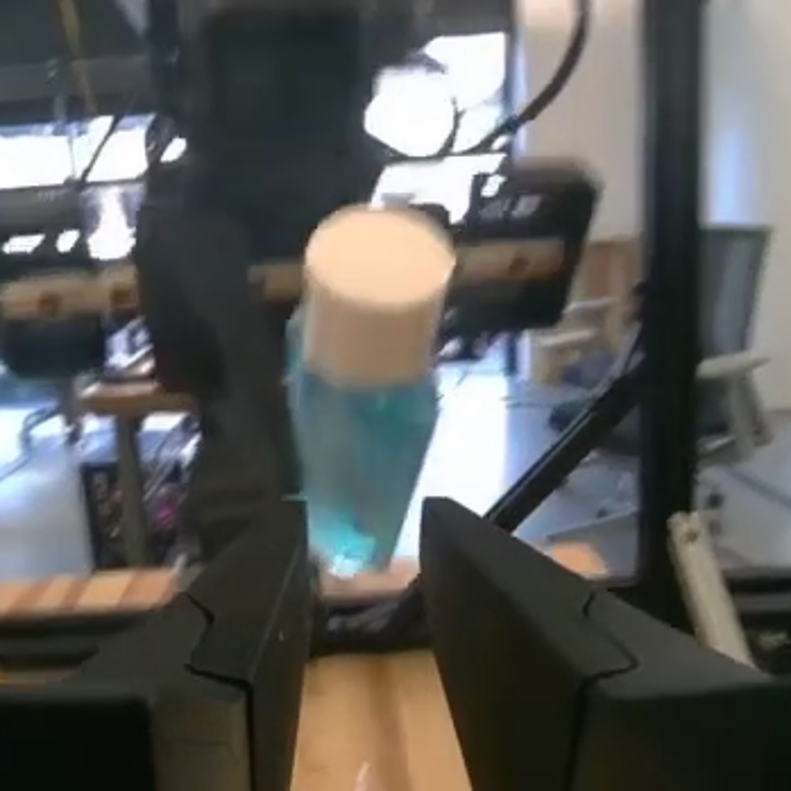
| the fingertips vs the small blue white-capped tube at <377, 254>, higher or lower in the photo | Lower |
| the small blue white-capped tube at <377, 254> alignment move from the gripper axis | Right by 0.1 cm, then up by 3.6 cm |
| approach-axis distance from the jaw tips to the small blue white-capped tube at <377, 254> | 1.7 cm |
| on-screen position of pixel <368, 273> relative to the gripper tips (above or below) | Above |
